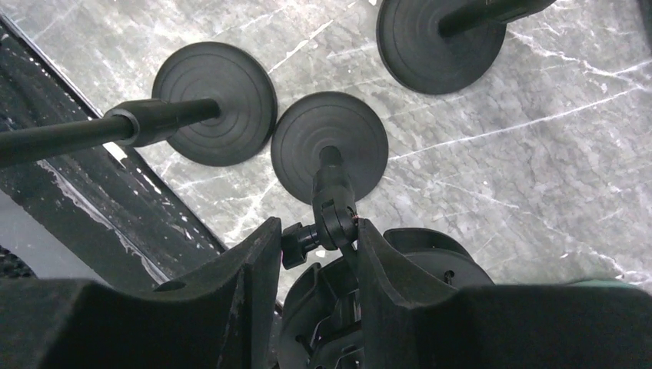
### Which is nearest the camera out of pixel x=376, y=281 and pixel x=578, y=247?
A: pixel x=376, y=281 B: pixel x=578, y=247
A

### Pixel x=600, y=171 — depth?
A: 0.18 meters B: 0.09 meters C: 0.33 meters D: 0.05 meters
C

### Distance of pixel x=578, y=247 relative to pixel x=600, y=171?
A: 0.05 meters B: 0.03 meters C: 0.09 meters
C

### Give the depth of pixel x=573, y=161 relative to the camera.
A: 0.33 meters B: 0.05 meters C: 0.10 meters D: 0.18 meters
A

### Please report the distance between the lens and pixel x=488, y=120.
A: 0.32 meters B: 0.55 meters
A

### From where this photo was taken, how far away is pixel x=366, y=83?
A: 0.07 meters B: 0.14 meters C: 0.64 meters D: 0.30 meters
D

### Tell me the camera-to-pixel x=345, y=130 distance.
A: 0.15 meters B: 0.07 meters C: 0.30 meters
C

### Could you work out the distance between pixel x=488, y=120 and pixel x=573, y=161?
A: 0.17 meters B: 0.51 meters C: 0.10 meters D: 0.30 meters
C

